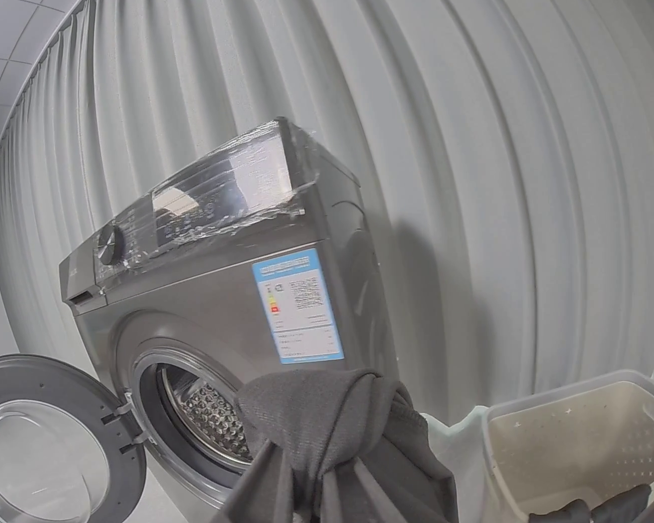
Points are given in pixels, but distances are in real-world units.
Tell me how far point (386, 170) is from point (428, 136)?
15.8 cm

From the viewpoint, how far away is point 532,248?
666 mm

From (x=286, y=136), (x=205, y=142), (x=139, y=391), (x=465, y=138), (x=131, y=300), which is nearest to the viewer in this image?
(x=286, y=136)

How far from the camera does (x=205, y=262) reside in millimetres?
270

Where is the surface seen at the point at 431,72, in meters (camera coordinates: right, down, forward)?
(0.325, -0.579, 0.688)

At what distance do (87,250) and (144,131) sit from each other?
0.862 metres

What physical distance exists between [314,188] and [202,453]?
59.3 cm

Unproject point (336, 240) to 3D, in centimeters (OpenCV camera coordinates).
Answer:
(1.0, -2.2, 26.9)

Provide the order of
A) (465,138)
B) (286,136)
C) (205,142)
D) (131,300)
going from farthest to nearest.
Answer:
(205,142)
(465,138)
(131,300)
(286,136)

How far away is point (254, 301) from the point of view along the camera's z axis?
262 mm

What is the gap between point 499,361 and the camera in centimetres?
74.1

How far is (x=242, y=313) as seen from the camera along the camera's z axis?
0.269 m

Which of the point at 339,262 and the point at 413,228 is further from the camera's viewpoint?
the point at 413,228

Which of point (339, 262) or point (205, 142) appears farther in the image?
point (205, 142)

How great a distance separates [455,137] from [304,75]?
480 millimetres

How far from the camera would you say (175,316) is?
310 millimetres

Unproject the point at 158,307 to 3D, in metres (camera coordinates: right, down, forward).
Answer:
(-0.228, 0.059, 0.307)

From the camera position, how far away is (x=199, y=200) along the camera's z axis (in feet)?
0.844

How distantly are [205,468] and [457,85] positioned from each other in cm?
116.7

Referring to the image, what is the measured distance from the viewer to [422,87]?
2.333ft

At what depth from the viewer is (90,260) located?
34.5 cm

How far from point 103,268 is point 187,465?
432 mm

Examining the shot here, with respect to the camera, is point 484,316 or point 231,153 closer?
point 231,153
